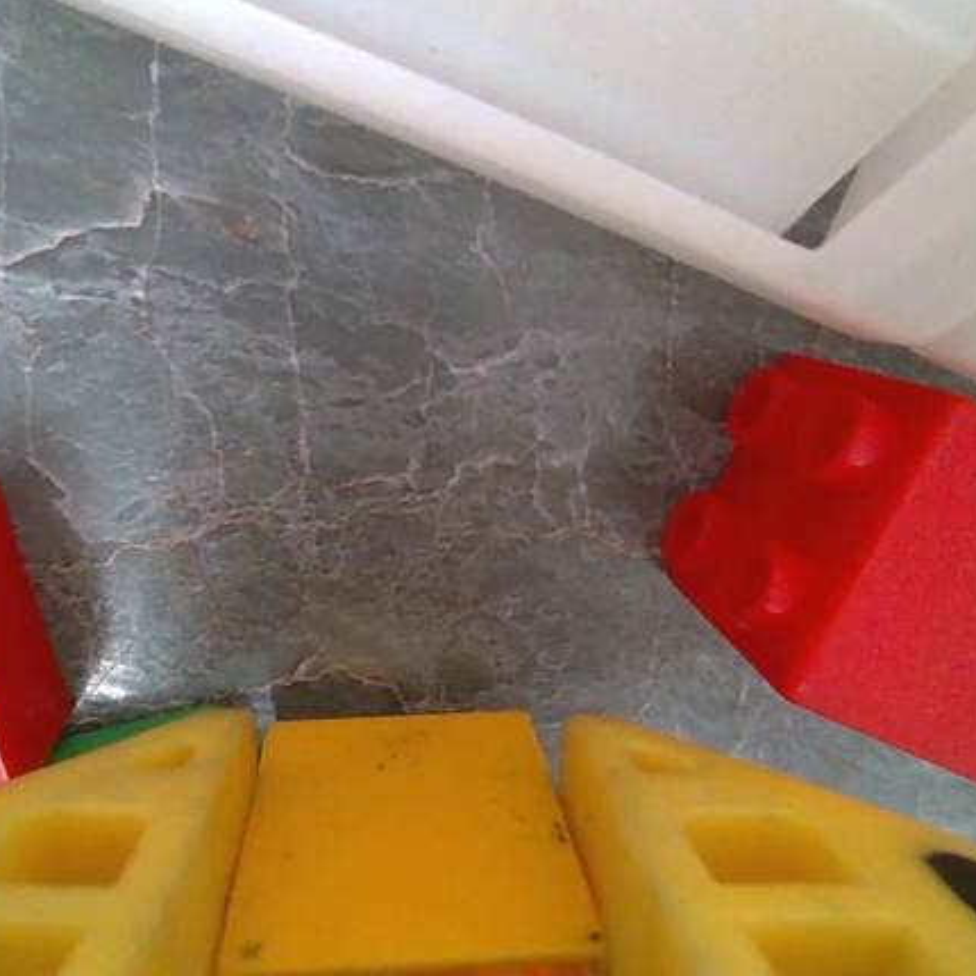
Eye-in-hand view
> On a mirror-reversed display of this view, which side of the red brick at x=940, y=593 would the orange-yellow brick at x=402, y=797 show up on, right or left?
right
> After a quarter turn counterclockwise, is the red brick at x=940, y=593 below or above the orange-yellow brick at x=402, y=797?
above
